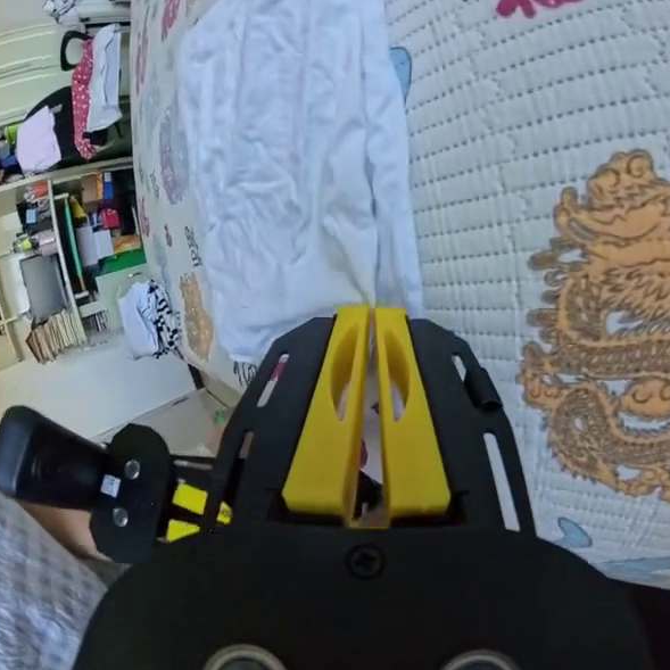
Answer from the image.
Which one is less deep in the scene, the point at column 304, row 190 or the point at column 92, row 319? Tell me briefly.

It looks like the point at column 304, row 190 is nearer.

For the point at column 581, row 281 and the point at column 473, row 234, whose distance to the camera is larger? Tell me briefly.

The point at column 473, row 234 is more distant.

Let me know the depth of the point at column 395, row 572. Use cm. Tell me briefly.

That's 4.4 centimeters.

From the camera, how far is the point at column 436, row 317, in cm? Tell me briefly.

Around 15.6 centimeters.

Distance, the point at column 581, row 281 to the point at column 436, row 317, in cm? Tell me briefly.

I'd say 7.4 centimeters.

